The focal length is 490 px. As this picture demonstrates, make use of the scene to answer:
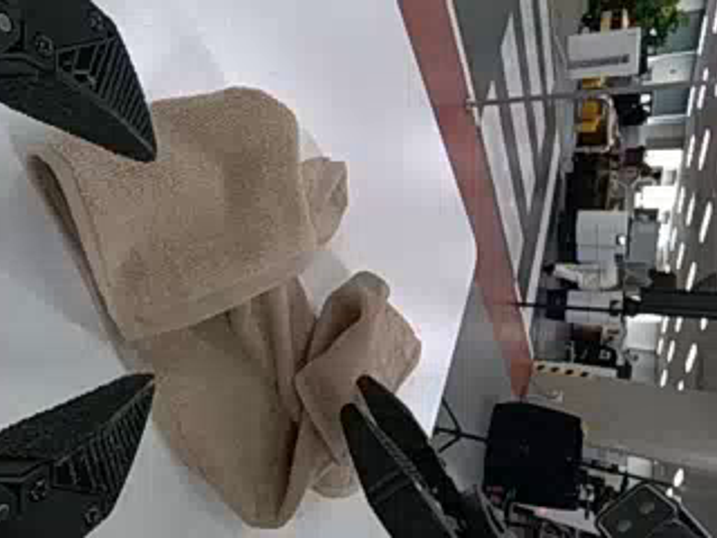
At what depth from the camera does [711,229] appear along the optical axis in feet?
27.463

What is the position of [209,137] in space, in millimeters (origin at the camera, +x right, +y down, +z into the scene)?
(-84, -74, 271)

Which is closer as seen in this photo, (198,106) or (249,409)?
(198,106)

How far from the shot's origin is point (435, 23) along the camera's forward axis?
287.0cm

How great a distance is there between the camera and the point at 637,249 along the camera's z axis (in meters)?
7.984

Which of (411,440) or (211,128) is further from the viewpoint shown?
(411,440)

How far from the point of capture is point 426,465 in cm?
33.6

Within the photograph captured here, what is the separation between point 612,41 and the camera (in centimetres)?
665.6

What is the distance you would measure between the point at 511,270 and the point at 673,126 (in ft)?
18.428

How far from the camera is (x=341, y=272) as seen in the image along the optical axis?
1.609 feet

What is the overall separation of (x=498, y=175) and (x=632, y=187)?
5.423 m

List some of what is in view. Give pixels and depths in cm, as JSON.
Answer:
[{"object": "towel", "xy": [211, 211], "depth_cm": 27.4}]

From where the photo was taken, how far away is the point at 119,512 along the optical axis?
0.282m

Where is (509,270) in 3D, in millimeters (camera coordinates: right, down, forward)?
(1545, 12, 5032)

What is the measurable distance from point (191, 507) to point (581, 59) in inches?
313.56

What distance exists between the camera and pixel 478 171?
3854 millimetres

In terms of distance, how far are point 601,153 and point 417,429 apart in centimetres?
903.5

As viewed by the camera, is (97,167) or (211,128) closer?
(97,167)
